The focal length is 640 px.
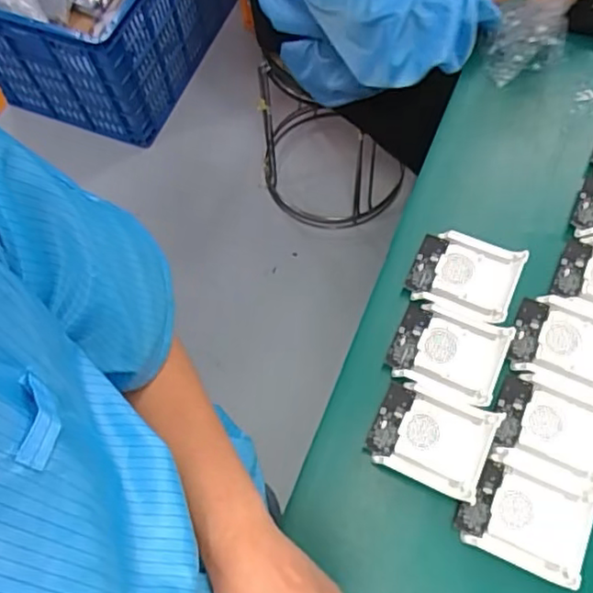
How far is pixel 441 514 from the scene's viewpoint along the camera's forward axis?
62.1 cm

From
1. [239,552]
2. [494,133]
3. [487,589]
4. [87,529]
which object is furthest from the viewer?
[494,133]

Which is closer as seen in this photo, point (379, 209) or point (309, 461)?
point (309, 461)

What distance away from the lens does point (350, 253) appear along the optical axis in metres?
1.604

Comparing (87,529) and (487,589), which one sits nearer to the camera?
(87,529)

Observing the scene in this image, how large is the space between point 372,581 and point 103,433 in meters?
0.385

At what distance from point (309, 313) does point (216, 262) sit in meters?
0.294

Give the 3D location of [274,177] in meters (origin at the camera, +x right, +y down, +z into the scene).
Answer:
(-0.059, -0.314, 1.669)

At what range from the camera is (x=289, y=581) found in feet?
1.293

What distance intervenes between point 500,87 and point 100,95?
1.145 metres

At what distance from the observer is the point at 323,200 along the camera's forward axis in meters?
1.660

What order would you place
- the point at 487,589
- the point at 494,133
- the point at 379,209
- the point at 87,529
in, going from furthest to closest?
the point at 379,209 → the point at 494,133 → the point at 487,589 → the point at 87,529

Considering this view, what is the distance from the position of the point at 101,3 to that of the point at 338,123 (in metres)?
0.703

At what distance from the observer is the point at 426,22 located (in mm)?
822

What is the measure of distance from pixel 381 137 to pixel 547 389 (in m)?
0.674

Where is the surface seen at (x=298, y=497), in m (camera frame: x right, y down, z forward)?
(0.002, 0.200, 0.644)

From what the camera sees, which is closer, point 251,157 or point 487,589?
point 487,589

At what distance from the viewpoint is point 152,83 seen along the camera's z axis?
1684 millimetres

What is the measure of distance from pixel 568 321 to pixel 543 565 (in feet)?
0.798

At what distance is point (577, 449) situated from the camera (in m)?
0.622

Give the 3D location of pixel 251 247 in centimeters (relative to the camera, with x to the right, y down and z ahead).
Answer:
(-11.7, -12.8, 164.5)

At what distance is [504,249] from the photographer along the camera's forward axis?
2.337 ft

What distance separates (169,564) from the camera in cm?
30.6
